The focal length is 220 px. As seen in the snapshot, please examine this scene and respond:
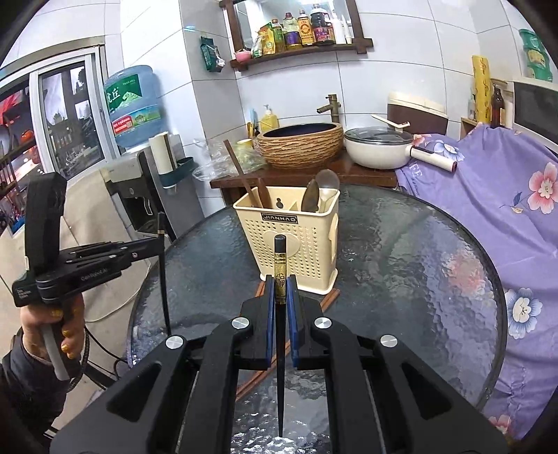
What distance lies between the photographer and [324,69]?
88.2 centimetres

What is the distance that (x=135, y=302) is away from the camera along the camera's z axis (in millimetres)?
372

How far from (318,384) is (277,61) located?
1301mm

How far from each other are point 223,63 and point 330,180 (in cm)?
94.5

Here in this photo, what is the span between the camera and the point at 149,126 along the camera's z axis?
77.1 centimetres

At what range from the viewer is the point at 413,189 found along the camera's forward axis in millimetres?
621

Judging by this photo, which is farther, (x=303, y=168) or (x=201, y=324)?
(x=303, y=168)

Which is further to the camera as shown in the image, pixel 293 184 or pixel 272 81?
pixel 272 81

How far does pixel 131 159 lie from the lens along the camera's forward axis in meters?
0.713

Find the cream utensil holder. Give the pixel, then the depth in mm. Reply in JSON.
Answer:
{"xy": [296, 244], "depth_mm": 293}

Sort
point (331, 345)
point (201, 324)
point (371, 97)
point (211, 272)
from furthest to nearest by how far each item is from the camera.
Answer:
point (371, 97) > point (211, 272) > point (201, 324) > point (331, 345)

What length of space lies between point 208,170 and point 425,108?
39.96 inches

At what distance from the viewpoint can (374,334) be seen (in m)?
0.252

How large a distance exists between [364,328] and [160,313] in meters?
0.359

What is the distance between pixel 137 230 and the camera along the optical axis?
1.007 meters

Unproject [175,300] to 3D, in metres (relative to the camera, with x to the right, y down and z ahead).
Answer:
(-0.202, 0.148, 0.369)

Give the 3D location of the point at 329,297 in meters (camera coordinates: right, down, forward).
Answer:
(0.079, 0.113, 0.320)

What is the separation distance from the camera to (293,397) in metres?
0.201
